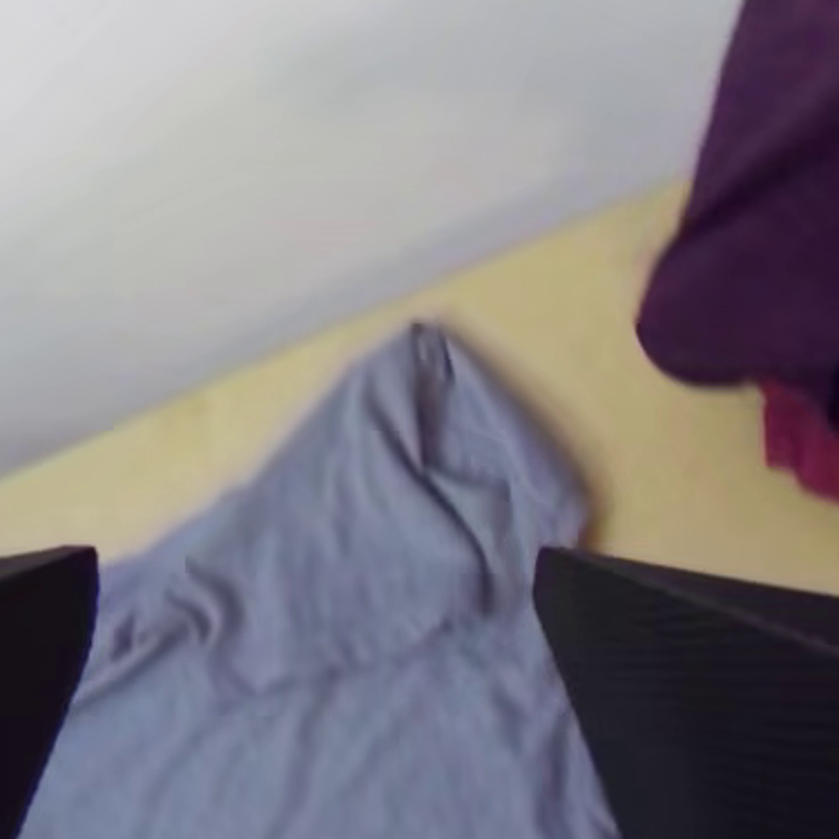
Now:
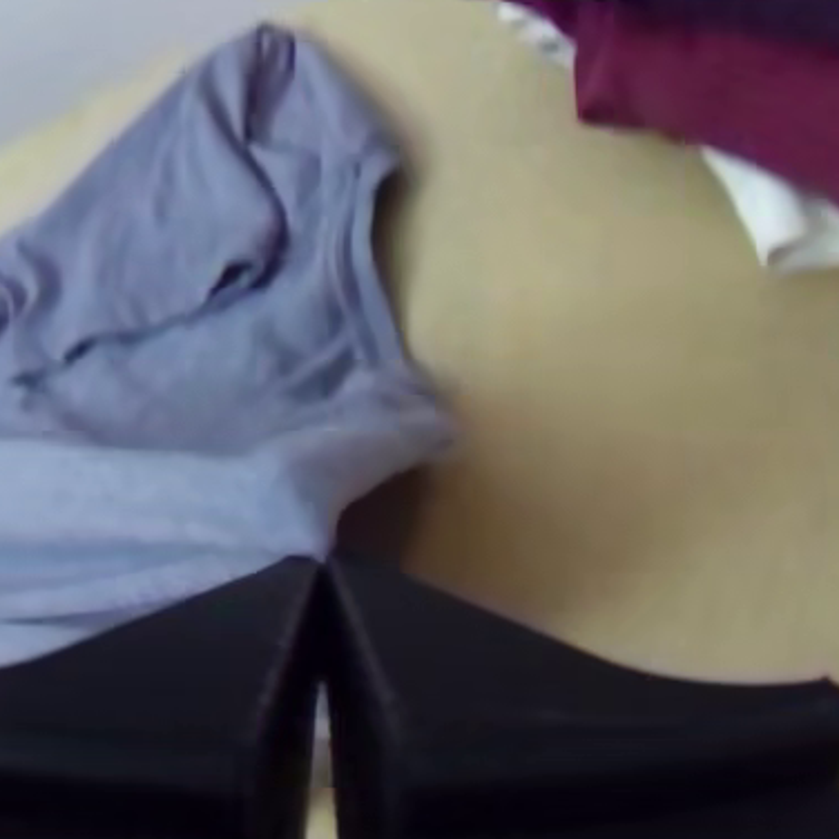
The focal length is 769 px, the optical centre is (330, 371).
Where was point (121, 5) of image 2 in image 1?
[216, 272]
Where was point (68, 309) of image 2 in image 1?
[260, 637]
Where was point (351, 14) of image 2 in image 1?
[491, 309]
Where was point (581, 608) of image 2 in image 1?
out of view
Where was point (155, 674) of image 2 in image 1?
on the gripper
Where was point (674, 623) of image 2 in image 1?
out of view
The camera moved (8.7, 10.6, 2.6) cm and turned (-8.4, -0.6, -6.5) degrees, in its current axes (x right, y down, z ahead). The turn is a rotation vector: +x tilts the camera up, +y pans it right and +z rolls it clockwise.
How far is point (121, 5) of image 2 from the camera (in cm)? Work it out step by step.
In image 1: (216, 272)
Lens distortion: too large to triangulate
Depth by eye ≈ 48.6 cm
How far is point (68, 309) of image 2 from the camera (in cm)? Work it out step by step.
In image 1: (260, 637)
Lens distortion: too large to triangulate
Depth by eye ≈ 36.4 cm
